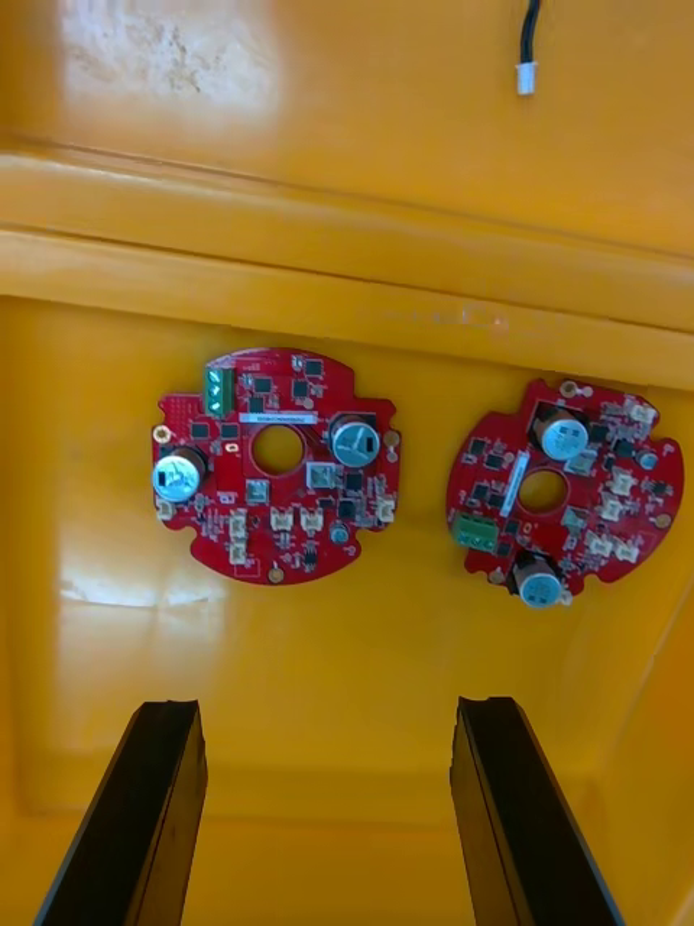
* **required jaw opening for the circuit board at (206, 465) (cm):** 9
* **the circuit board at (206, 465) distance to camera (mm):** 210
